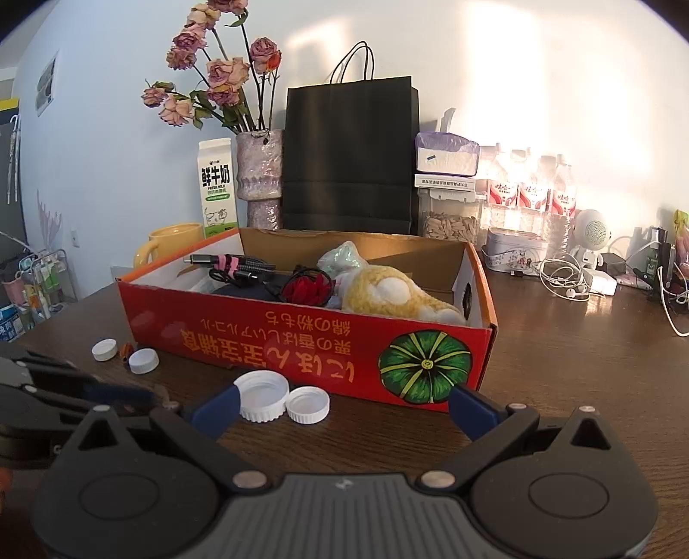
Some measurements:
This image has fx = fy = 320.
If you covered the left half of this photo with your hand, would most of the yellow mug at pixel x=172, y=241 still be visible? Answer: no
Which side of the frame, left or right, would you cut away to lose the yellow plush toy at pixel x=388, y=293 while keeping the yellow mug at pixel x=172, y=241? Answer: right
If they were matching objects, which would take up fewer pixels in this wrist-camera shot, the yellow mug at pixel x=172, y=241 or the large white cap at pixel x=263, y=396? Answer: the yellow mug
